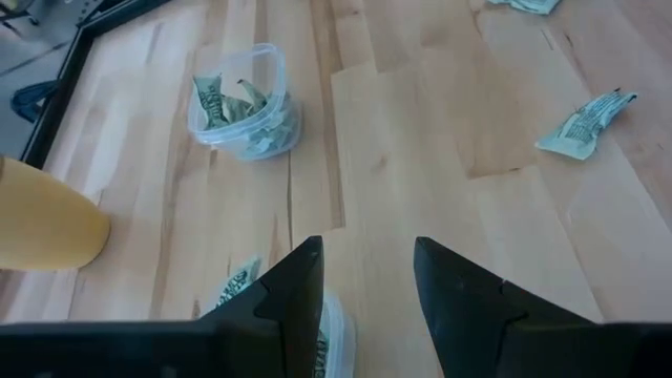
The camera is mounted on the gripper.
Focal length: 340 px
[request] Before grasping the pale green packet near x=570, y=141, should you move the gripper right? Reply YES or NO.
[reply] YES.
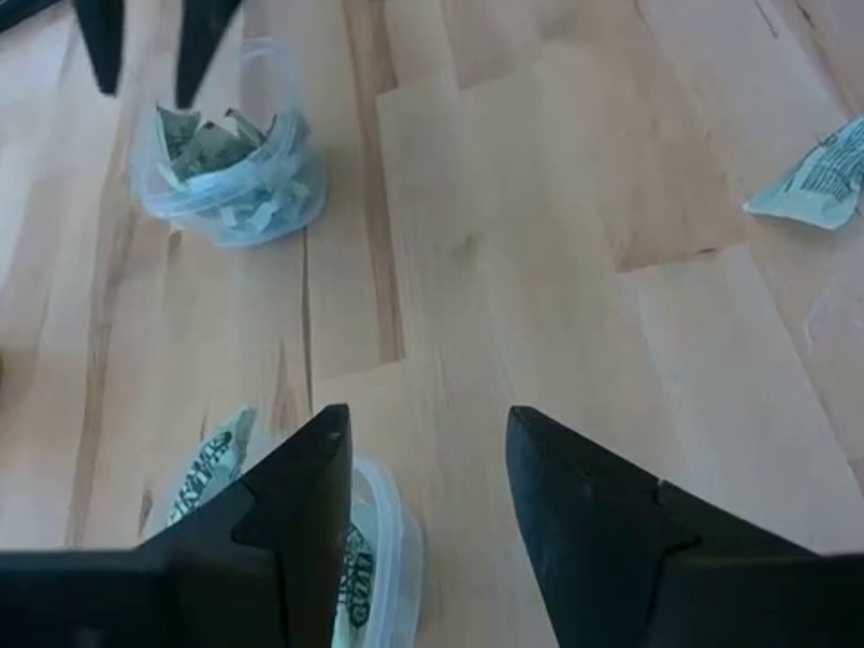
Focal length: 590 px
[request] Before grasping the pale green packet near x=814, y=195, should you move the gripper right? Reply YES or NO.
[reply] YES.
